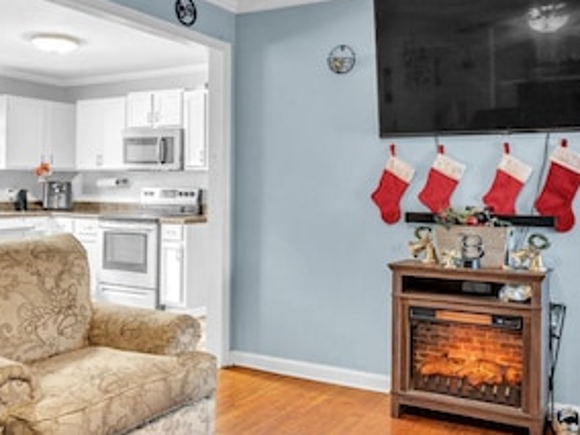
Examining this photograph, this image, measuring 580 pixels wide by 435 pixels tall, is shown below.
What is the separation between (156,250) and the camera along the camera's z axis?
548 cm

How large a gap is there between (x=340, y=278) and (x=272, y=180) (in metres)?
0.78

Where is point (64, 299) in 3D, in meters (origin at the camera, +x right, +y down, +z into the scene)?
(-0.94, 0.34, 2.63)

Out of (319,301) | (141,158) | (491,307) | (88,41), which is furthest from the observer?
(141,158)

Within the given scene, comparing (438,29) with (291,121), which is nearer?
(438,29)

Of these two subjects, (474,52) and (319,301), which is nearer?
(474,52)

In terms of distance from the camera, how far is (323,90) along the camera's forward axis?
359 cm

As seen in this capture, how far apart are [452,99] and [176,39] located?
169 cm

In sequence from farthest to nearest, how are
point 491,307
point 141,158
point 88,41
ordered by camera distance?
point 141,158
point 88,41
point 491,307

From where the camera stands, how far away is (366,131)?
11.3ft

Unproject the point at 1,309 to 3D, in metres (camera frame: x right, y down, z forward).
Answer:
(-1.10, 0.35, 2.42)

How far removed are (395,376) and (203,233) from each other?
9.38 feet

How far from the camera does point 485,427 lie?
289cm

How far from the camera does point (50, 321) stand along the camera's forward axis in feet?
8.35

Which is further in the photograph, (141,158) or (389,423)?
(141,158)

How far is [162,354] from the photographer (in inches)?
97.3

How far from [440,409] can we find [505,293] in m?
0.71

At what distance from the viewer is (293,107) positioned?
372cm

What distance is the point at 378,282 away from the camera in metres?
3.44

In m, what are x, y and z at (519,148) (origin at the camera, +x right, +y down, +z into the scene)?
(1.23, -0.37, 2.98)

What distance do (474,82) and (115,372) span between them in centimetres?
221

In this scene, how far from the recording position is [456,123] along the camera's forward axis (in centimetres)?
310

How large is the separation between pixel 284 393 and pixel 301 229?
3.21ft
